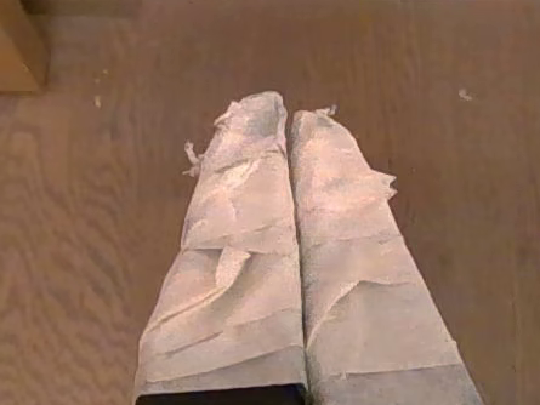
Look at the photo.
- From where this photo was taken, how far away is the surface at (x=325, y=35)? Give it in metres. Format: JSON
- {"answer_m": 0.768}
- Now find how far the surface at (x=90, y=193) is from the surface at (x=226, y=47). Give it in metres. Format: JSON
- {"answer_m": 0.193}
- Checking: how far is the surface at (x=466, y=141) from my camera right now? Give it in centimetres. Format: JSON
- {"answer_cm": 74.2}
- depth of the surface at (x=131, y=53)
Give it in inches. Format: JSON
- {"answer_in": 29.8}
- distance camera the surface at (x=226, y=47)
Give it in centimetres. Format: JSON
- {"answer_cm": 76.2}
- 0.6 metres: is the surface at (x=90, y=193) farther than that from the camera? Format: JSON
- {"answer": true}
